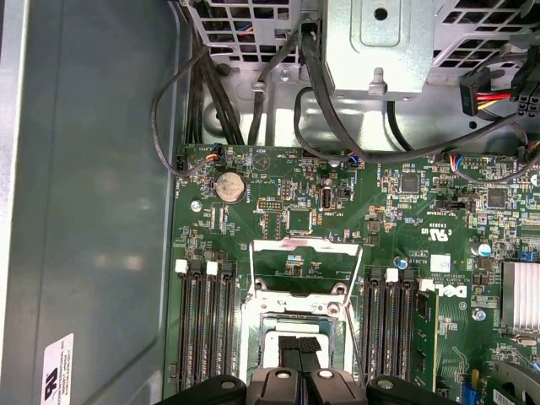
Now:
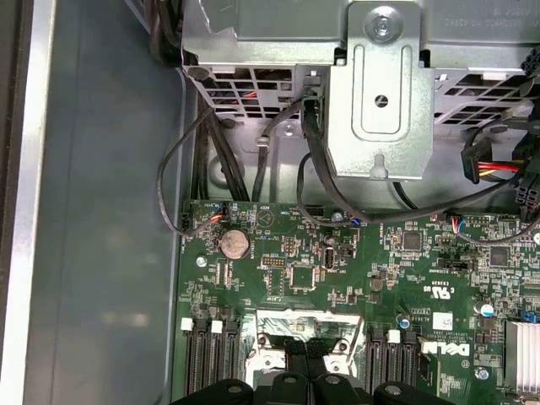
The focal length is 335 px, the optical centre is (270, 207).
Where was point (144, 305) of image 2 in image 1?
[138, 239]
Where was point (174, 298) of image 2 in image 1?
[168, 242]
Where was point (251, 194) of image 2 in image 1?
[246, 140]
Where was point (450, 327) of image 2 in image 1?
[447, 269]
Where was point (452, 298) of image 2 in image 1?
[450, 240]
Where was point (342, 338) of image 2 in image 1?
[340, 281]
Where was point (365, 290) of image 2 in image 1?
[363, 233]
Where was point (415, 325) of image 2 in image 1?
[413, 267]
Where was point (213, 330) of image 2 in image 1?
[208, 272]
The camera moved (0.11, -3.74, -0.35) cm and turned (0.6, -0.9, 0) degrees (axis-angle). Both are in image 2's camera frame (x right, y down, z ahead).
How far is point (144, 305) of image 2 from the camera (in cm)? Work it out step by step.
In image 1: (138, 239)
Lens distortion: small
Without the rotation = (138, 239) rotated by (-0.6, 0.9, 0) degrees = (144, 242)
Shift in y = 242 - 305 = -63 px
Pixels from centre = 242 - 207 = 35 px
Depth = (focal length * move down - pixels from centre * move ahead) / shift = (335 * (-3.74) - 35 * (-0.35)) / (-63) = (-1252.9 - (-12.25)) / (-63) = -1240.65 / (-63) = 19.7 cm
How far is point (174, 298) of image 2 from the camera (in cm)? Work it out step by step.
In image 1: (168, 242)
Lens distortion: small
Without the rotation = (168, 242) rotated by (-0.6, 0.9, 0) degrees = (174, 245)
Shift in y = 245 - 298 = -53 px
Pixels from centre = 245 - 207 = 38 px
Depth = (focal length * move down - pixels from centre * move ahead) / shift = (335 * (-3.74) - 38 * (-0.35)) / (-53) = (-1252.9 - (-13.3)) / (-53) = -1239.6 / (-53) = 23.4 cm
